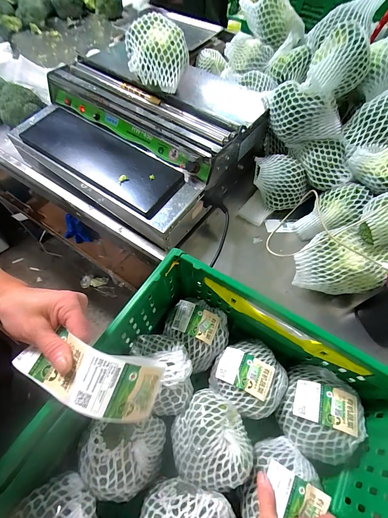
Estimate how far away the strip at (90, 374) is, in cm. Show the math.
Endpoints: (15, 357), (154, 405)
Real span ≈ 15.0 cm
Apparent span = √((154 − 15)² + (405 − 357)²) = 147 px
Focal length ≈ 250 px
Depth = focal length × real span ÷ apparent span = 250 × 15.0 ÷ 147 = 25.5 cm
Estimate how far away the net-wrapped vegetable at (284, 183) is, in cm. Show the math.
Endpoints: (280, 154), (280, 211)
Real span ≈ 13.6 cm
Apparent span = 211 − 154 = 57 px
Depth = focal length × real span ÷ apparent span = 250 × 13.6 ÷ 57 = 59.6 cm
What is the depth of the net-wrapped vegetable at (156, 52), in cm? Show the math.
Endpoints: (159, 12), (160, 89)
Real span ≈ 15.4 cm
Apparent span = √((160 − 159)² + (89 − 12)²) = 77 px
Depth = focal length × real span ÷ apparent span = 250 × 15.4 ÷ 77 = 50.0 cm
